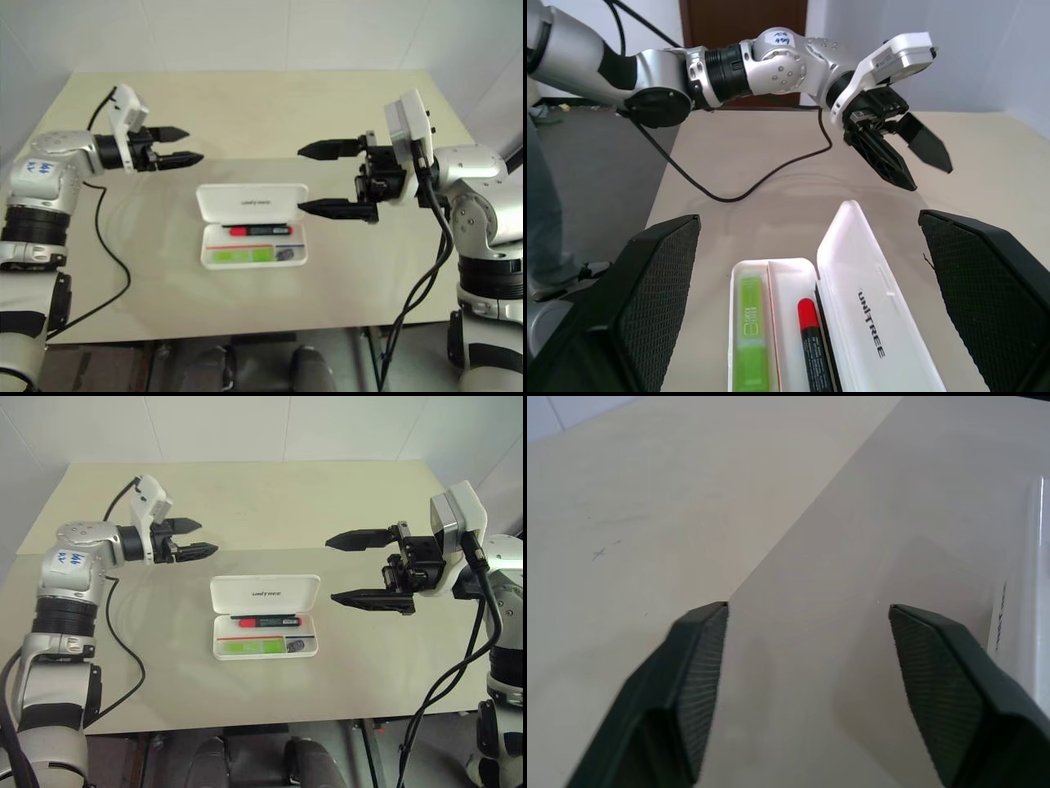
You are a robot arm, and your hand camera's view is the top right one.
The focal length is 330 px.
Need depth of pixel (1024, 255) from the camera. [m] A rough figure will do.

I'd say 0.07 m.

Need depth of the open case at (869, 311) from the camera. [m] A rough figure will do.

I'd say 0.24 m.

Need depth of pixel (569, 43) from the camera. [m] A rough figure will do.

I'd say 0.27 m.

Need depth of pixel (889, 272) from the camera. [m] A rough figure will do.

I'd say 0.22 m.

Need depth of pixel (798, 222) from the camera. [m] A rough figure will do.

I'd say 0.40 m.

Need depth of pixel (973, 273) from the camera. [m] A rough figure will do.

I'd say 0.07 m.

